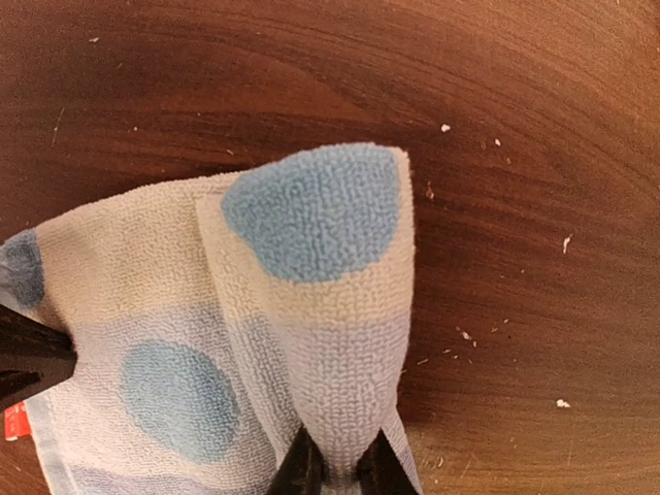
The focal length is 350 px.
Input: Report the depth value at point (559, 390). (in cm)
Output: 11.8
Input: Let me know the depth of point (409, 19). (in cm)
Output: 11.9
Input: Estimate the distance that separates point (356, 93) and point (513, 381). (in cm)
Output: 12.4
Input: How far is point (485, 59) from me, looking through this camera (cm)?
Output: 12.0
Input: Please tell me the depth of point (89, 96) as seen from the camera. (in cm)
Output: 11.5
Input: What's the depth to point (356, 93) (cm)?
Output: 11.8
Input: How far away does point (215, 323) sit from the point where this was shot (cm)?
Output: 9.9
